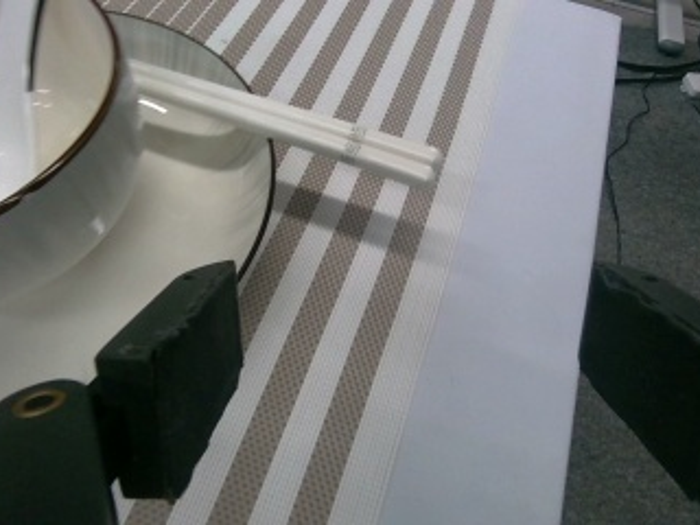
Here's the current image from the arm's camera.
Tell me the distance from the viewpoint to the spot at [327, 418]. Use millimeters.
158 mm
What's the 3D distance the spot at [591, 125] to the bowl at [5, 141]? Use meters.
0.243 m
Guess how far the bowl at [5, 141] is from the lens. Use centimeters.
15.1 cm
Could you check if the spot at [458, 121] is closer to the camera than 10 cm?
no
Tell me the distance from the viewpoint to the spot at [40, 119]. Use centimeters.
15.1 cm
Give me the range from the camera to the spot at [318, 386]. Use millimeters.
163 mm
